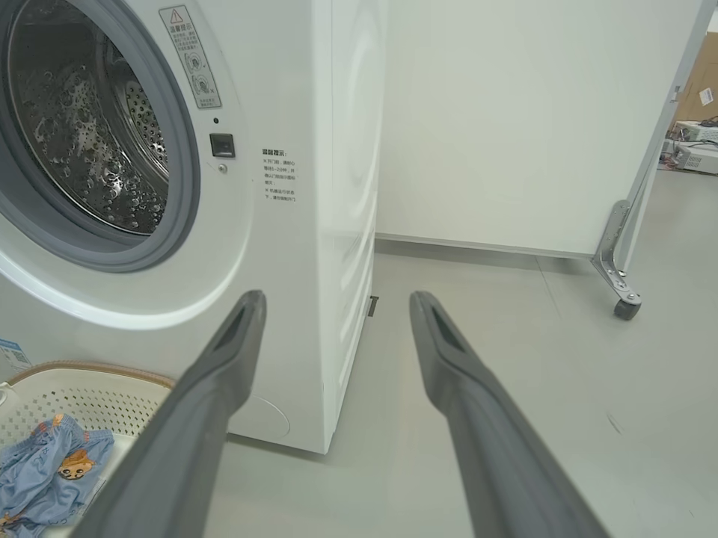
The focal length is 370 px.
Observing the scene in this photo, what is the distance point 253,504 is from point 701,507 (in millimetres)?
635

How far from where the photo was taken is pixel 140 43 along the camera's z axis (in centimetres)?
29.4

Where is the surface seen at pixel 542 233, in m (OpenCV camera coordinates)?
(0.480, -0.092, 1.019)

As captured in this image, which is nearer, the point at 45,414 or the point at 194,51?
the point at 194,51

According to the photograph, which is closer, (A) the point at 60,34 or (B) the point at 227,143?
(B) the point at 227,143

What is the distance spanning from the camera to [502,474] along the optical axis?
0.066 metres

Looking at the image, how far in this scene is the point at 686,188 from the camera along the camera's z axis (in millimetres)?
1865

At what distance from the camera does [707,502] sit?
51.1cm

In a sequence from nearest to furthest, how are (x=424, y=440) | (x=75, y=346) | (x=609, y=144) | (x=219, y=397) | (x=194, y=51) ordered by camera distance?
(x=219, y=397)
(x=194, y=51)
(x=75, y=346)
(x=424, y=440)
(x=609, y=144)

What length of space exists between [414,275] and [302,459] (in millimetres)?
653

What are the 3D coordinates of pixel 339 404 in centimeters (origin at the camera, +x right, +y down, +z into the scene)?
(-3.4, 22.7, 59.4)

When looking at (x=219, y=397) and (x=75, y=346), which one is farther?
(x=75, y=346)

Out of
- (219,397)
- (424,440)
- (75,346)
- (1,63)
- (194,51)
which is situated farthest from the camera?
(424,440)

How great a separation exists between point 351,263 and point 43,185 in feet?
1.419

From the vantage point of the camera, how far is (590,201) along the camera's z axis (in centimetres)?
96.2

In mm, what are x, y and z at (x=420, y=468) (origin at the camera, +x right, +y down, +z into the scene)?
(94, 307, 548)

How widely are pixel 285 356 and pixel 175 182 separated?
0.227 meters

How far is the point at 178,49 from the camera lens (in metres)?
0.299

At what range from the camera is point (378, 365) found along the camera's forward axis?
2.444 ft

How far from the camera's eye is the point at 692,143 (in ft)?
7.722

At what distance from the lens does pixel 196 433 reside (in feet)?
0.205

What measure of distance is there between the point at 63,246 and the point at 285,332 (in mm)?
306

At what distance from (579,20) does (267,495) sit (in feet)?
3.426
